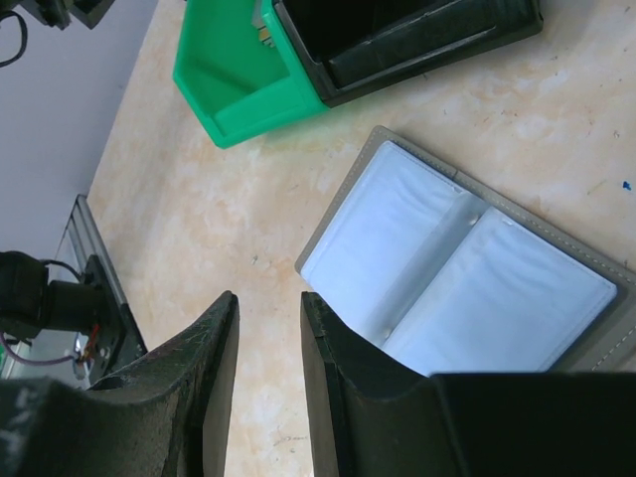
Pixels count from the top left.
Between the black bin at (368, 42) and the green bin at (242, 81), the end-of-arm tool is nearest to the black bin.
